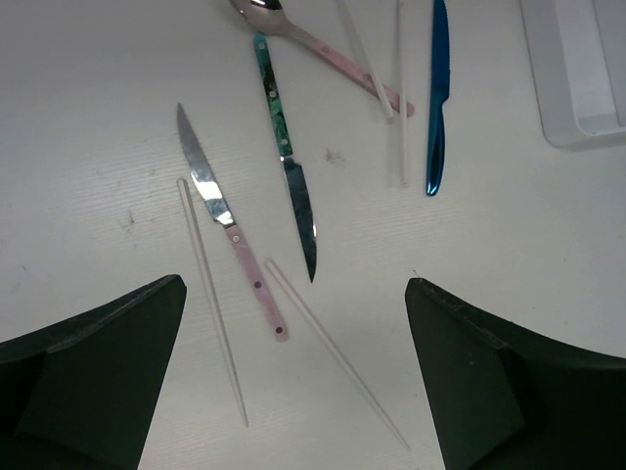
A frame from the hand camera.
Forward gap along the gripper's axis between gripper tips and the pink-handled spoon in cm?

around 29.6 centimetres

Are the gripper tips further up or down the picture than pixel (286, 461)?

up

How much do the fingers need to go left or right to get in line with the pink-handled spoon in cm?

3.7 centimetres to the left

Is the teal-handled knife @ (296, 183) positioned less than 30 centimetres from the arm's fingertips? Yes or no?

yes

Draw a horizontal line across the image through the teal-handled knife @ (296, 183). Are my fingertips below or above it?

below

